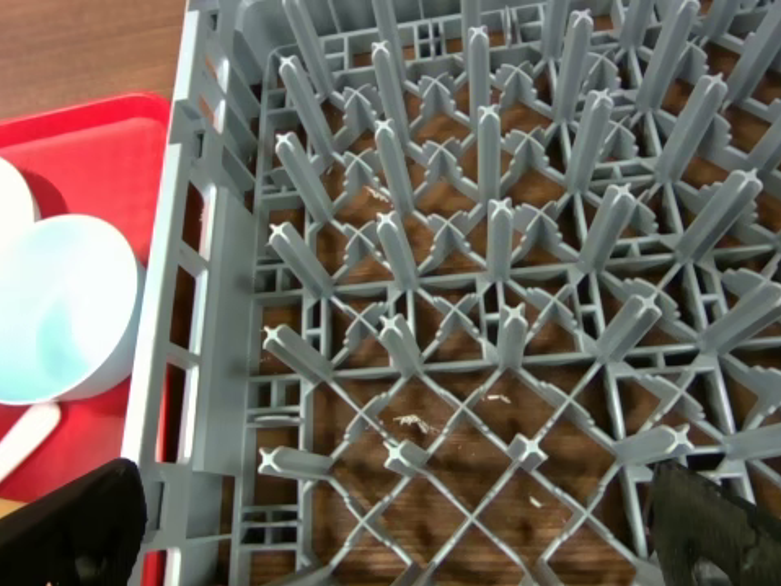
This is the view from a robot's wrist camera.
With 12 o'clock as straight ahead, which is closer to the direction of the blue bowl at (43, 310) for a viewer in front of the camera looking back at it: 9 o'clock or 3 o'clock?
3 o'clock
If the camera pans right, will the blue bowl at (43, 310) drift toward the middle of the frame?
no
